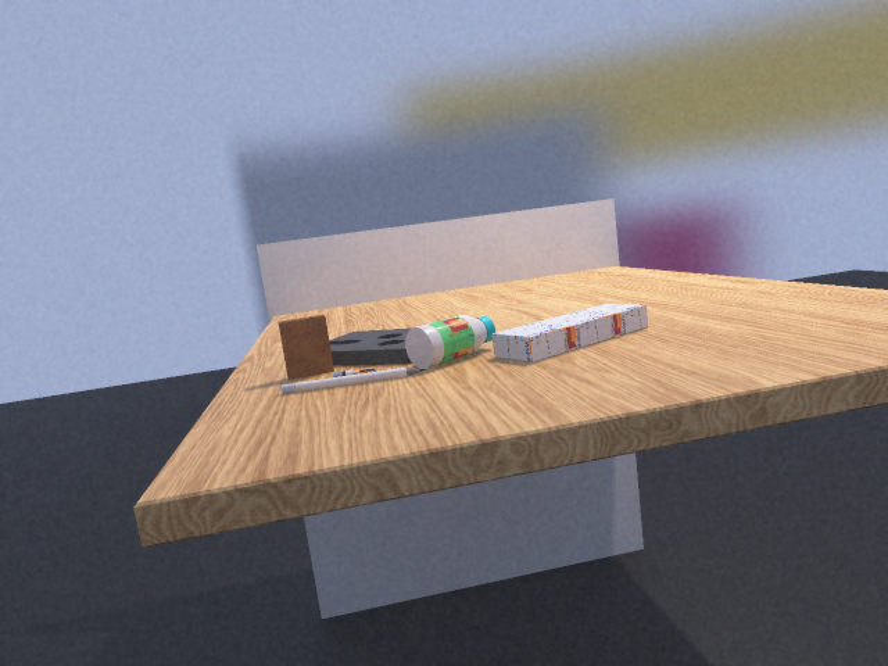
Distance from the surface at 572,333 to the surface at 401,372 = 182 mm
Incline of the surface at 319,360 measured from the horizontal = 90°
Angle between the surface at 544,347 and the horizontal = 90°
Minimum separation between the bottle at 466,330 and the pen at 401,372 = 16 mm
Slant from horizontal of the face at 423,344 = 89°
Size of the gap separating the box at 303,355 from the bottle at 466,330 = 90 mm
